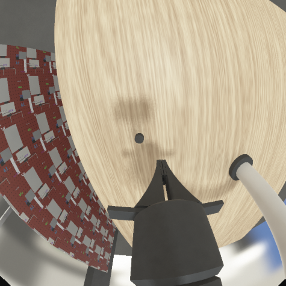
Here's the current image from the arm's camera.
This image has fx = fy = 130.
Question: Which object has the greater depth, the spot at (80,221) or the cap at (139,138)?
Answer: The spot at (80,221).

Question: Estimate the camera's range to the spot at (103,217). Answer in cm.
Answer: 101.3 centimeters.

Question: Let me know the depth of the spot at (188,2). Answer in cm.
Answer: 13.5 centimeters.

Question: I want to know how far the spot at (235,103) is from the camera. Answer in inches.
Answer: 9.3 inches.

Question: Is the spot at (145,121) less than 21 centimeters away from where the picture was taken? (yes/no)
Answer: No.

